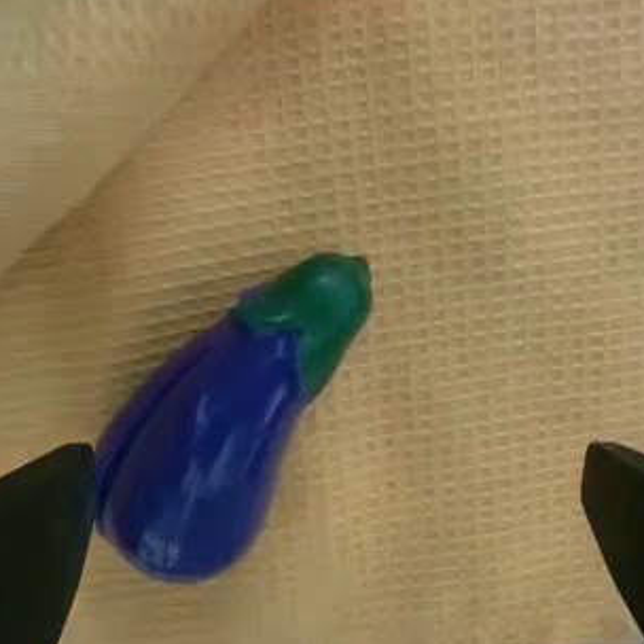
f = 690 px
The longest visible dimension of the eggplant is 65 mm.
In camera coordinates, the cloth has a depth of 152 mm.
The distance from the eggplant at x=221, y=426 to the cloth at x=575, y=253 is 87 mm.
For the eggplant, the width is 29 mm.
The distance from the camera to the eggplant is 126 mm.
